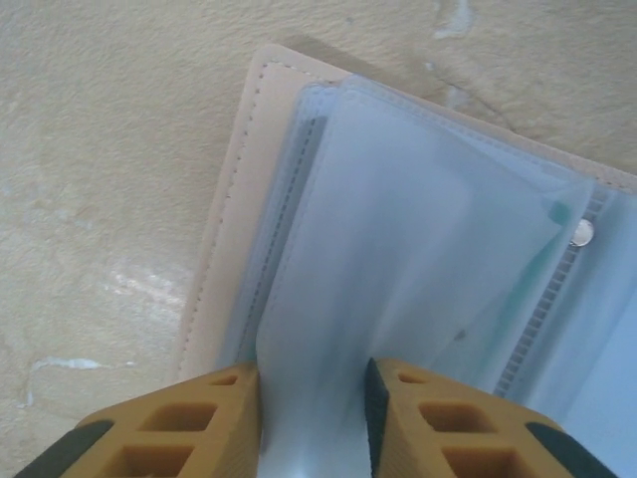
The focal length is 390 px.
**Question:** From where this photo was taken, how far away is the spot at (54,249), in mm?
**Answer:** 104 millimeters

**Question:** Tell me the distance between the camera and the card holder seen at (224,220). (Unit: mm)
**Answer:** 98 millimeters

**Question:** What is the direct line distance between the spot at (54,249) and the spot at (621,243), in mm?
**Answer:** 140 millimeters

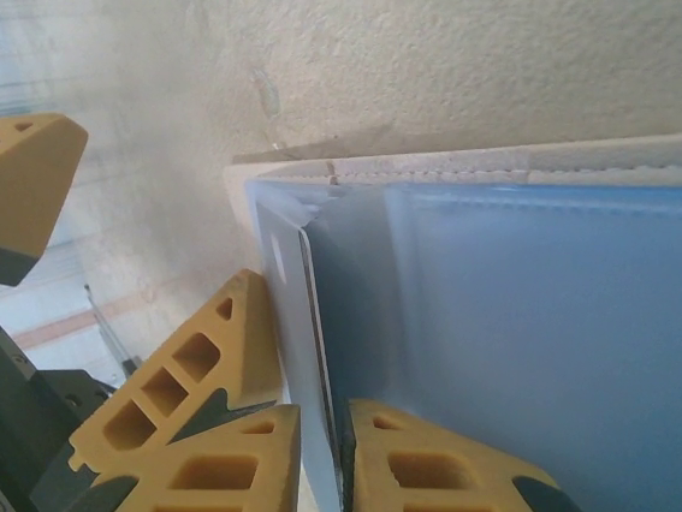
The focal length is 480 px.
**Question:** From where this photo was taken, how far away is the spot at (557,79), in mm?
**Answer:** 61 millimeters

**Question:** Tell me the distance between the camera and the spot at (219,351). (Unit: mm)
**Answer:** 131 millimeters

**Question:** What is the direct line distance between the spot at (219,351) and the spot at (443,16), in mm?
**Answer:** 100 millimeters

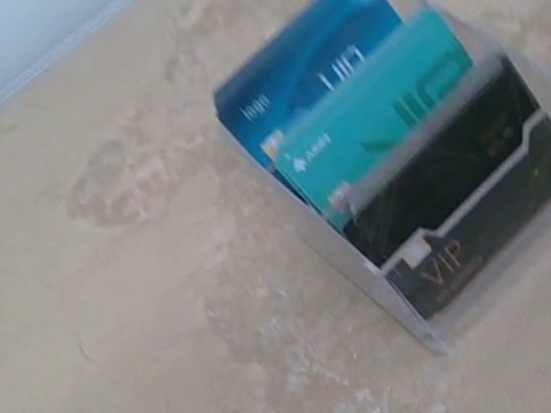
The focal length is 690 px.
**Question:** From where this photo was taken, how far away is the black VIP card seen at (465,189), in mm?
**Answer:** 261 millimeters

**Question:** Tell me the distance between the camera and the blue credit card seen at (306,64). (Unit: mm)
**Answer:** 293 millimeters

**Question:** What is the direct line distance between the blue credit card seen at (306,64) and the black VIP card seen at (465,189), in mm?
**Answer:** 86 millimeters

